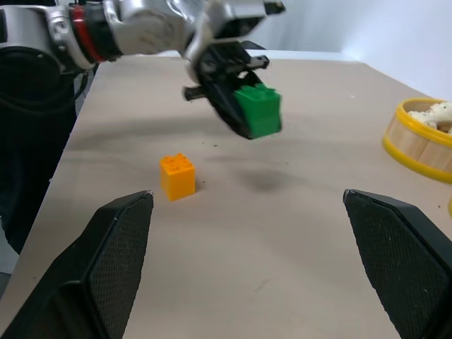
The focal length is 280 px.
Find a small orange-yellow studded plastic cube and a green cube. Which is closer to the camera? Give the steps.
Small orange-yellow studded plastic cube: at (176, 169), depth ≈ 29.8 cm
Green cube: at (259, 102), depth ≈ 26.4 cm
Depths: 26.4 < 29.8
Closer: green cube
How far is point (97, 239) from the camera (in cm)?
6.6
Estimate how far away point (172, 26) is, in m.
0.280
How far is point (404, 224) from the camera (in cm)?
7.1
